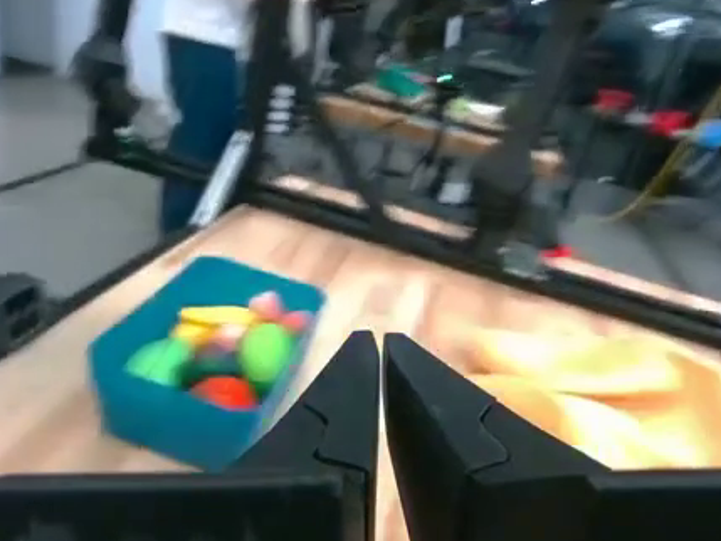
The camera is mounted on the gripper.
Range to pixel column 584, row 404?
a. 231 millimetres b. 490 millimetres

b

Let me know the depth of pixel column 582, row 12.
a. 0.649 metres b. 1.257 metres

a

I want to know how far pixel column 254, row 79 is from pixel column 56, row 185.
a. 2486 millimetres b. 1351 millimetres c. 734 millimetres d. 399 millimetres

a

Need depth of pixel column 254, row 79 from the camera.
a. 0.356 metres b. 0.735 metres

b

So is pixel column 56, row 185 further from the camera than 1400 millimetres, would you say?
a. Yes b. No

a

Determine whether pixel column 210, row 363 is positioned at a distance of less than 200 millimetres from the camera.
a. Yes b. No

b

